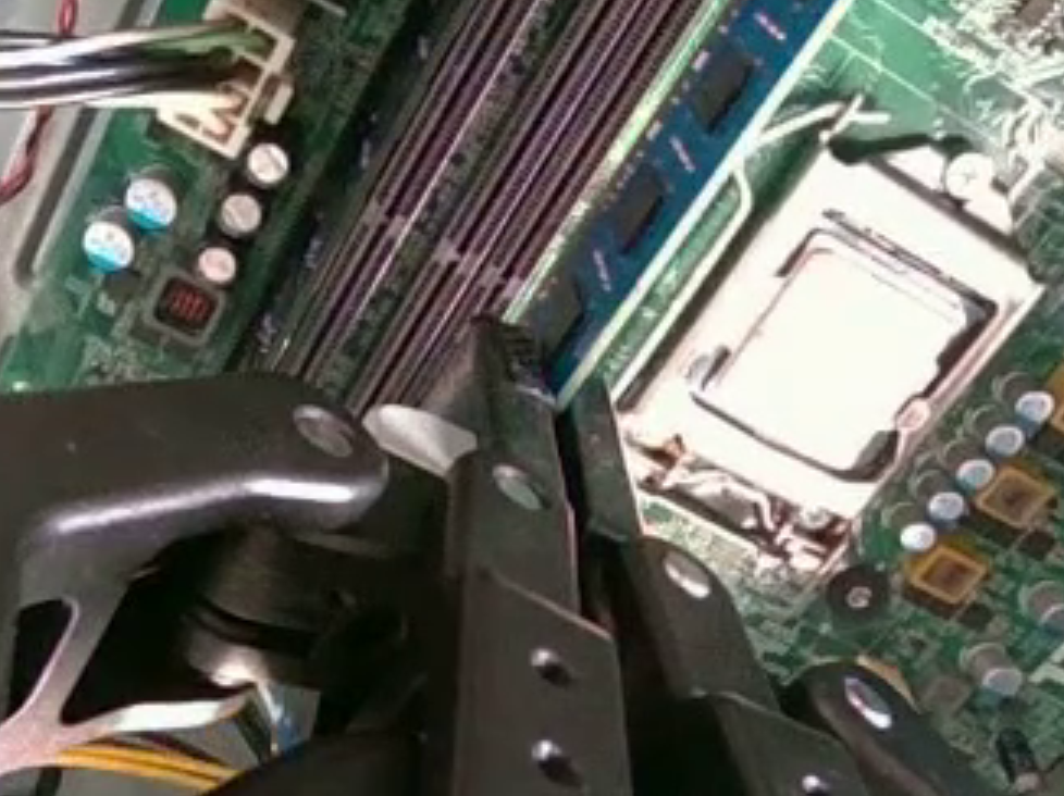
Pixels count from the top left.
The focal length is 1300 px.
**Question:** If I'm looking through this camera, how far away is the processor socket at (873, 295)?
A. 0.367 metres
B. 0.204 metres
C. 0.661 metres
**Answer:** B

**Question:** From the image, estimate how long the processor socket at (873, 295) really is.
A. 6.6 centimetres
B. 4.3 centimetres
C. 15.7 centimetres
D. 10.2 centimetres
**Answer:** A

